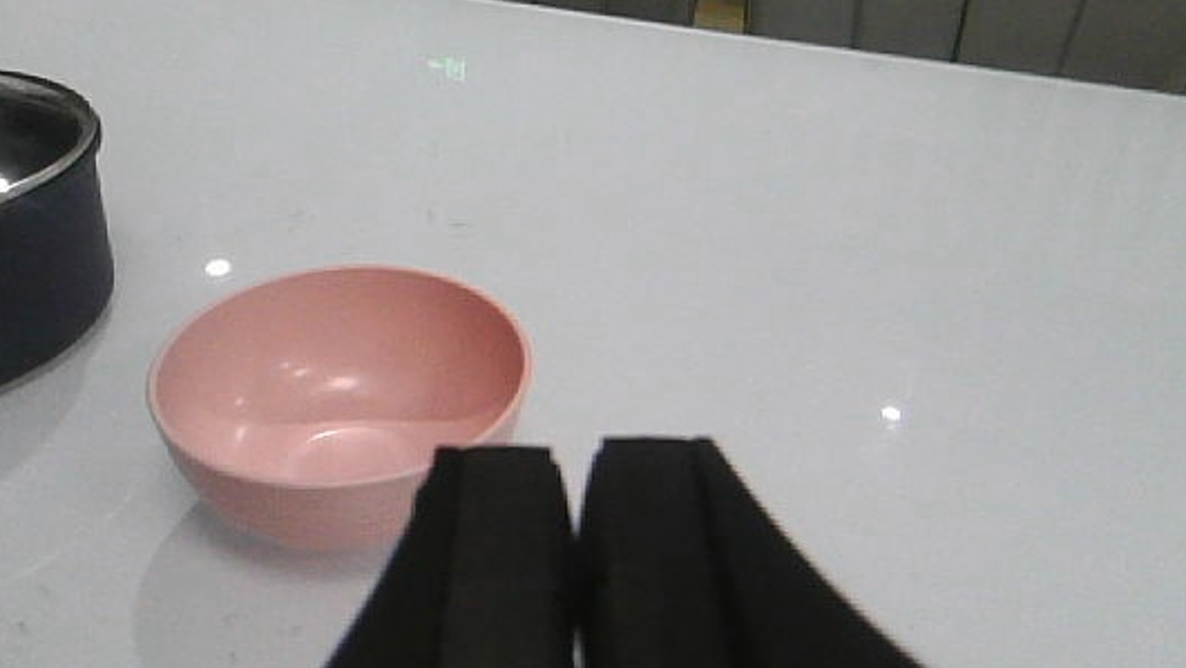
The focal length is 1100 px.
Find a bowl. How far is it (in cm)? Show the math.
Pixel: (338, 398)
Edges: (206, 504), (460, 283)
Apparent span = √((460 - 206)² + (504 - 283)²) = 337 px
True span ≈ 13.1 cm
Depth = focal length · true span / apparent span = 1100 · 13.1 / 337 = 42.8 cm
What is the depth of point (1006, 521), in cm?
42.2
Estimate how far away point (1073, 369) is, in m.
0.510
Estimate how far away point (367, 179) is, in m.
0.657
